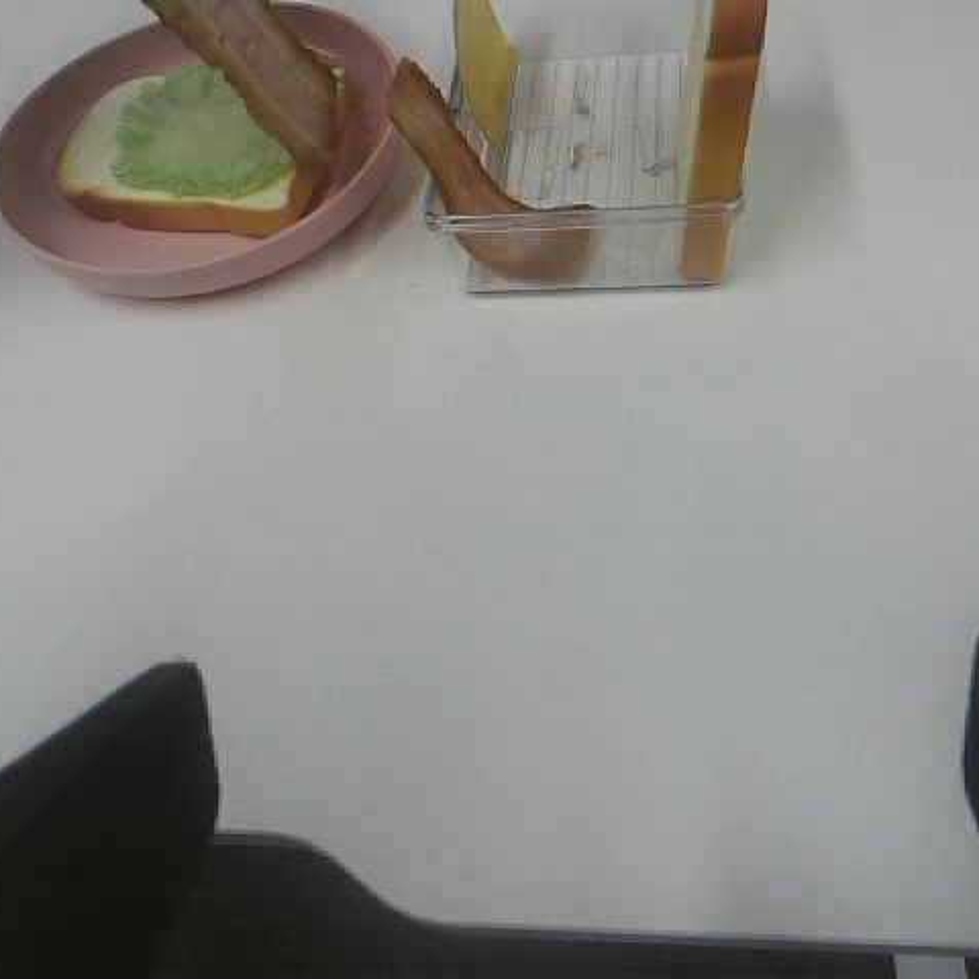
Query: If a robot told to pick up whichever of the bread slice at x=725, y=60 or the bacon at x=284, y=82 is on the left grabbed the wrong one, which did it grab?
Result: the bread slice
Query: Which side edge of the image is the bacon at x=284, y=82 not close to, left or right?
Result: right
